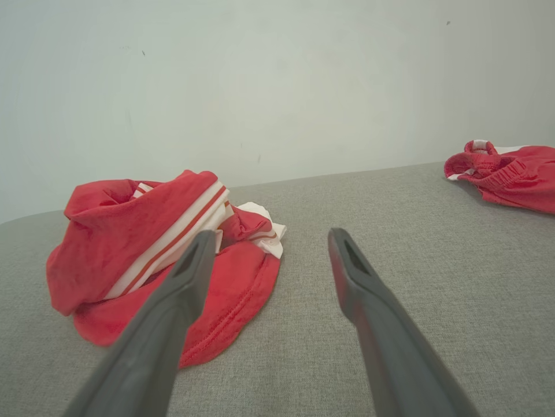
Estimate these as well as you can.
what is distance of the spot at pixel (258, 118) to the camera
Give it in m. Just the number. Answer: 0.620
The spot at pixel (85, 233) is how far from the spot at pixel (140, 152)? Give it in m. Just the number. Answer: 0.523
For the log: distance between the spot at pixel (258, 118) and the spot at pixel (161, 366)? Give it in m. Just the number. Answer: 0.601
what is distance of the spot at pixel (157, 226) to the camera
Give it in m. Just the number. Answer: 0.215
